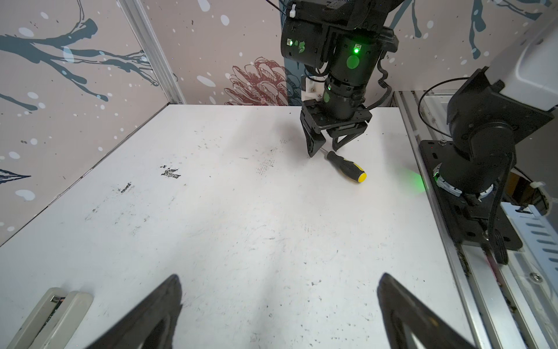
### sideways move needed to align with the screwdriver at x=351, y=170 in centimetres? Tell me briefly.
Probably 12.9 centimetres right.

### Distance the end effector must still advance to come level with the screwdriver at x=351, y=170 in centimetres? Tell me briefly.
Looks like 24.0 centimetres.

